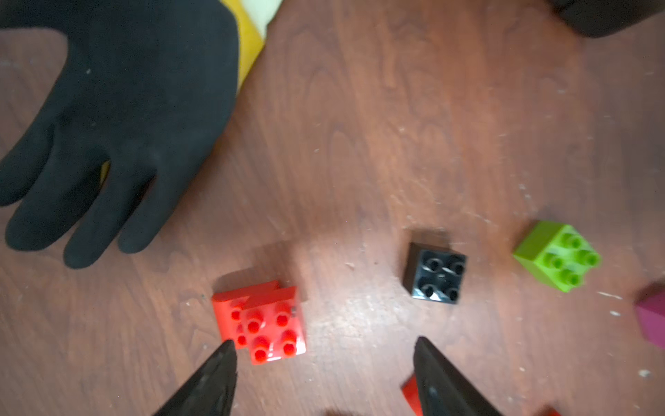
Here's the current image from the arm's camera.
Which way does the black glove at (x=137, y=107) slide in the picture if it's pulled toward the small black plastic brick at (x=435, y=279), left or right?
Right.
The black glove would end up on which side, left or right, if the picture were turned through 180°?
Right.
To slide the small black plastic brick at (x=435, y=279) toward the lime green four-stud brick at (x=557, y=256), which way should I push it, right or left, from the camera's view?
Right.
If a horizontal line swept up the image from its bottom edge, which would it touch first, the small black plastic brick at (x=435, y=279) or the black glove?
The small black plastic brick.
